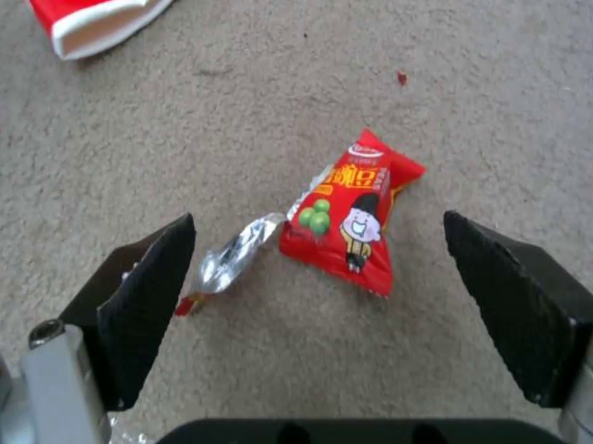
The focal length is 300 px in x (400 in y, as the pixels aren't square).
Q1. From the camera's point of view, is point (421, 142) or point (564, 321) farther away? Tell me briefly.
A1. Point (421, 142), by depth.

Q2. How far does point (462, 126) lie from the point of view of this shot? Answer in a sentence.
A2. I'd estimate 15.9 cm.

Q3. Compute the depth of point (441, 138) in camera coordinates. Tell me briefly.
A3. Maybe 15.8 cm.

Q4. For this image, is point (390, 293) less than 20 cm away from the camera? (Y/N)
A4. Y.

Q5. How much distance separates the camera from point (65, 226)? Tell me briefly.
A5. Close to 14.6 cm.

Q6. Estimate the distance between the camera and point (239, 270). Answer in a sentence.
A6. It's 13.3 cm away.

